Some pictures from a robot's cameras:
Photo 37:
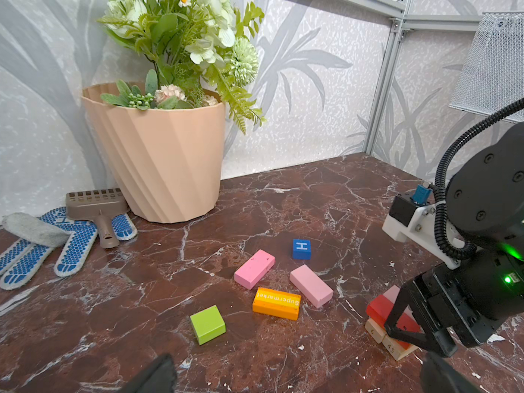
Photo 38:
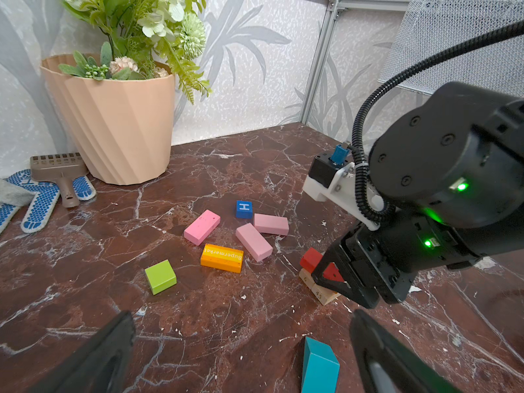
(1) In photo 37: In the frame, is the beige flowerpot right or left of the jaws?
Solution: left
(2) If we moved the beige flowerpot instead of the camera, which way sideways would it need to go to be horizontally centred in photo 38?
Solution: right
